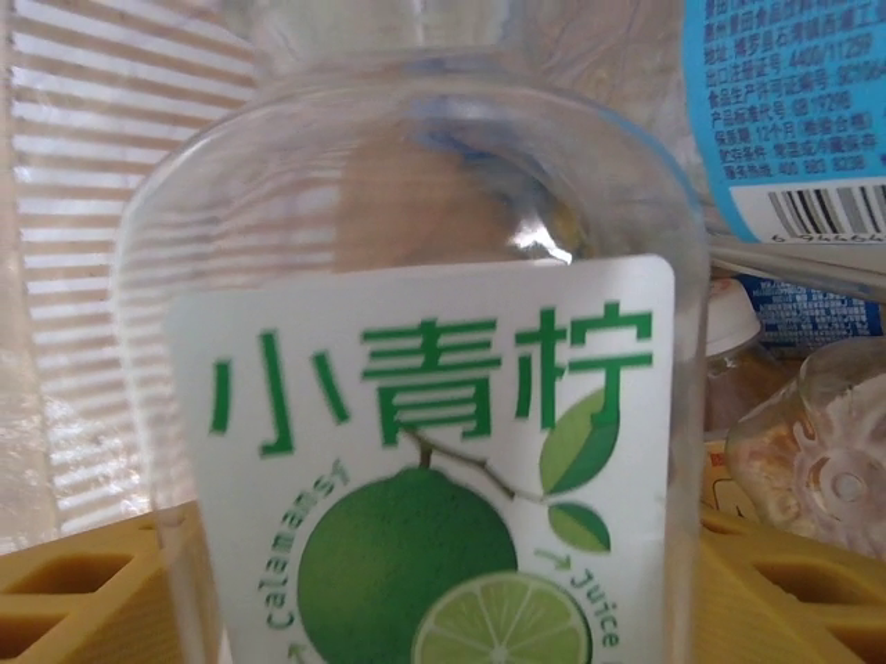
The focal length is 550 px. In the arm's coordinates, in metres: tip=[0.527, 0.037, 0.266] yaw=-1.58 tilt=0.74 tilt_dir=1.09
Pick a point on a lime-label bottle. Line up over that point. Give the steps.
Lime-label bottle: pixel (416, 457)
Spot straight below the gripper: (443, 525)
Offset right in the image ≈ 0.017 m, after correcting for the viewing angle (in raw pixels, the point is left of the landing spot)
Offset up in the image ≈ 0.024 m
Image right, in the arm's axes = (cos(yaw), sin(yaw)) = (cos(-1.58), sin(-1.58)) = (-0.009, -1.000)
Image up, in the arm's axes = (-sin(yaw), cos(yaw)) = (1.000, -0.009)
Move = offset right * image right + offset up * image up = 0.017 * (-0.009, -1.000) + 0.024 * (1.000, -0.009) = (0.024, -0.017) m
New position = tip + move = (0.527, 0.037) + (0.024, -0.017) = (0.551, 0.020) m
Distance to move = sqrt(0.024^2 + (-0.017)^2) = 0.029 m
Lined up already (within 0.02 m)? 0.029 >= 0.02, so no
